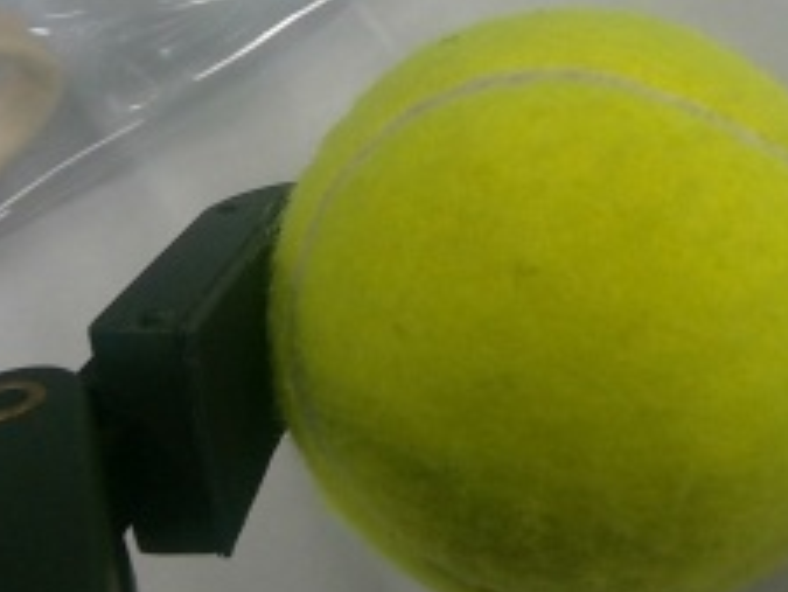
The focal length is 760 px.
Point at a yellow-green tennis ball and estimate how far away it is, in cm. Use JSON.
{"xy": [583, 288], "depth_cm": 6.9}
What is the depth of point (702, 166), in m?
0.07
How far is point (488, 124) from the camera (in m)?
0.07
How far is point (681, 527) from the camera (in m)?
0.07
